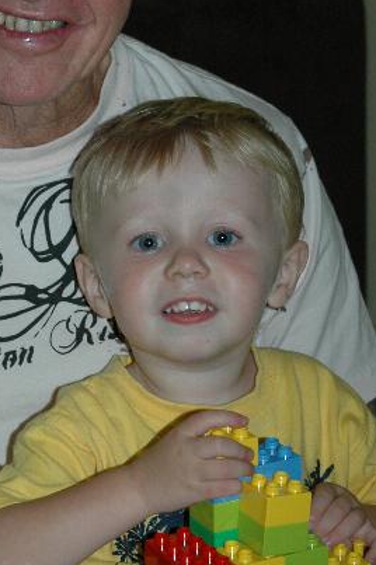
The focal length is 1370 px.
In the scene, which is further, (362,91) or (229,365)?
(362,91)

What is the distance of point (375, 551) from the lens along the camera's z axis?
3.94ft

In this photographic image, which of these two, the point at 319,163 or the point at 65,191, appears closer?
the point at 65,191

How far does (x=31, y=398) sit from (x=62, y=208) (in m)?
0.19

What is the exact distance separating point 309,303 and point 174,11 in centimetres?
105

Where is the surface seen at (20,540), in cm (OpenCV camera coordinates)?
(-14, 21, 110)

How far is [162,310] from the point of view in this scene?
1.19 metres

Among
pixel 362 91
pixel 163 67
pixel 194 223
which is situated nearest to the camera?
pixel 194 223

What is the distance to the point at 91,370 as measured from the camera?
133 centimetres

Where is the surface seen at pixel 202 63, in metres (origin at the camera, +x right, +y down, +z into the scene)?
(0.03, -0.39, 2.42)

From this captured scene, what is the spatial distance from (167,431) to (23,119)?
349 mm

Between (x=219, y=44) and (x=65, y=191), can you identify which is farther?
(x=219, y=44)

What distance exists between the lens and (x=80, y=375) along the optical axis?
132 centimetres

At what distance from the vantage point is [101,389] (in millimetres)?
1240

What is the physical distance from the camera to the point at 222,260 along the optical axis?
1.20m

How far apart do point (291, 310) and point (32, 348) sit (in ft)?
0.96

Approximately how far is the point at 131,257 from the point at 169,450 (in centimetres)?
21

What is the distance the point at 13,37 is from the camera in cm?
127

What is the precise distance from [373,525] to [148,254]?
318 millimetres

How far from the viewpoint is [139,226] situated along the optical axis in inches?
47.6

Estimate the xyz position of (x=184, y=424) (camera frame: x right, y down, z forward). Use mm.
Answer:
(-3, 113, 1085)

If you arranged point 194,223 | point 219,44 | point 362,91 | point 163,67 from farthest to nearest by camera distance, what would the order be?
point 362,91 → point 219,44 → point 163,67 → point 194,223

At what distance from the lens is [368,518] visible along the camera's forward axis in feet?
4.00
